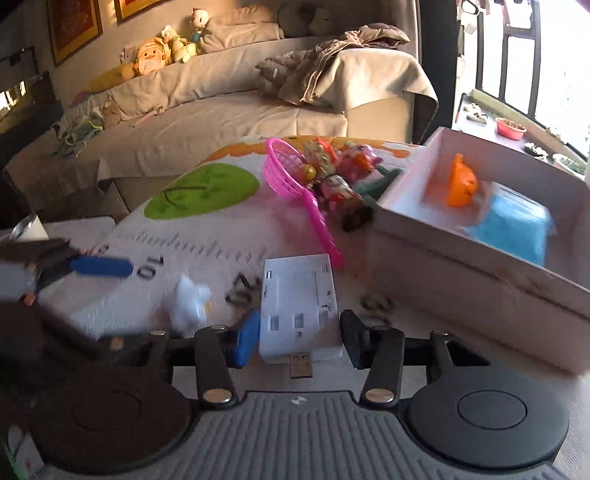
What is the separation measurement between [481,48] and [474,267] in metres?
4.285

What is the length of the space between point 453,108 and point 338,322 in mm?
1543

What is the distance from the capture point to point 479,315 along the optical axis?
0.150 metres

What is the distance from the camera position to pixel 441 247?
0.479 ft

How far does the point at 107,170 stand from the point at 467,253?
4.605 feet

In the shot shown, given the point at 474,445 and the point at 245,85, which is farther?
the point at 245,85

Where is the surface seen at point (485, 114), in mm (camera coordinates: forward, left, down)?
(2299, -2110, -1525)

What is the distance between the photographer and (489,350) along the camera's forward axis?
141 mm

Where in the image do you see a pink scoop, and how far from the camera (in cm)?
(295, 185), 26.3 cm

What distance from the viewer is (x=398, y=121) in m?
0.793

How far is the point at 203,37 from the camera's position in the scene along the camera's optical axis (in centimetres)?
115.1

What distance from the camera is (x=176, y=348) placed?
7.9 cm

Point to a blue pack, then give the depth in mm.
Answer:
(516,229), 163 mm

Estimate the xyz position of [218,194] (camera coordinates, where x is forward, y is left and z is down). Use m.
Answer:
(0.316, 0.096, -0.066)

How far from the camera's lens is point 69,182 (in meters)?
1.096

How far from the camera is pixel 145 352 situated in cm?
7.5

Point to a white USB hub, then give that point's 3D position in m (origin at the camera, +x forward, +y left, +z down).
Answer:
[298, 307], at (0.134, 0.000, 0.028)

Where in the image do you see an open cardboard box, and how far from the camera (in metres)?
(461, 259), 0.142 metres

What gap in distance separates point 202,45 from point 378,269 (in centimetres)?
163.7

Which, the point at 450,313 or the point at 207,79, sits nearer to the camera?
the point at 450,313

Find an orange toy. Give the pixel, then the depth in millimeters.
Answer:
(461,185), 238 millimeters

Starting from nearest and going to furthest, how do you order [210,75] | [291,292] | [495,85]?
[291,292]
[210,75]
[495,85]
